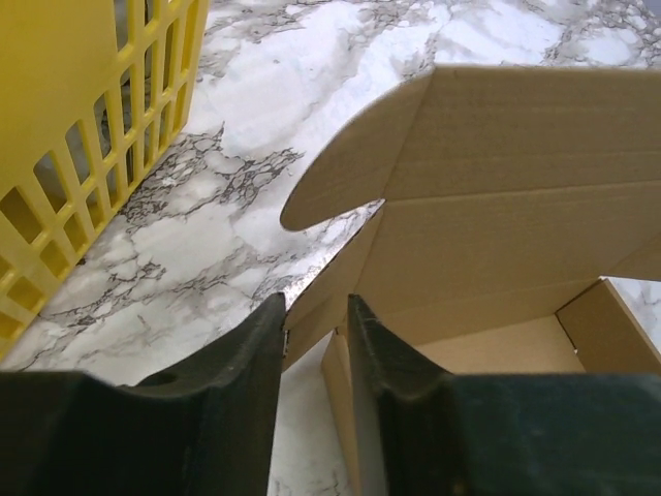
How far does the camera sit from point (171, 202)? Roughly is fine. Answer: 25 cm
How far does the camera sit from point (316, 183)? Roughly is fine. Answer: 11 cm
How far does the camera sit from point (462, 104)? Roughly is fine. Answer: 10 cm
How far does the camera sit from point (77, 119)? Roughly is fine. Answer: 13 cm
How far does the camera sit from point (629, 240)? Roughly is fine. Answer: 21 cm
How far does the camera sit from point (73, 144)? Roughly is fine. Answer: 15 cm
